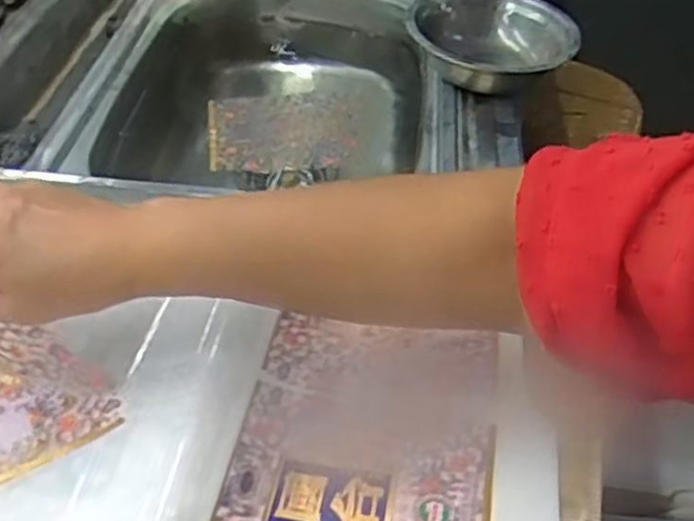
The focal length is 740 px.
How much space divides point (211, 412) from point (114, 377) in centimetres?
7.2

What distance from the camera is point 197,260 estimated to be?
389 millimetres

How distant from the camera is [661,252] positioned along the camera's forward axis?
0.915 feet

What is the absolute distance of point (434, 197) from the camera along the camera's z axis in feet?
1.235

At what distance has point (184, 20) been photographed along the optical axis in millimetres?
849

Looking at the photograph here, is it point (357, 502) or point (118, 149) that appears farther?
point (118, 149)

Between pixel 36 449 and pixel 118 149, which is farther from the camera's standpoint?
pixel 118 149

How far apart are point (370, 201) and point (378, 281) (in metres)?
0.042

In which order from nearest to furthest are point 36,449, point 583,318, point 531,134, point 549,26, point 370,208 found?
point 583,318, point 370,208, point 36,449, point 549,26, point 531,134

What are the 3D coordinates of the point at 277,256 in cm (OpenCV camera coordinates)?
(-3.6, -0.2, 38.7)

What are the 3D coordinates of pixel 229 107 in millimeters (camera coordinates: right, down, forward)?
(-119, -157, 770)

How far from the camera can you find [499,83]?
2.255 ft

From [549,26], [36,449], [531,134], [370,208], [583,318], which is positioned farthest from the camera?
[531,134]

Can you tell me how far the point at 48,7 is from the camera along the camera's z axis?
2.503 ft

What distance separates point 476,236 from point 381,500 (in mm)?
153

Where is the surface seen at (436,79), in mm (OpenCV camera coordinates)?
(89, -180, 732)

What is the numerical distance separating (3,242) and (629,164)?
299mm

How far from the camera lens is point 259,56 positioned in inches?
34.62

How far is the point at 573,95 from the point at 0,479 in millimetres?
963

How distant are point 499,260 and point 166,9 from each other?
61.8cm

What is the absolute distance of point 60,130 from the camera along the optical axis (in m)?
0.712

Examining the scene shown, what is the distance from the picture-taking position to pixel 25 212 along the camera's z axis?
1.285 ft

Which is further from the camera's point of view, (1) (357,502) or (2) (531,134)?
(2) (531,134)
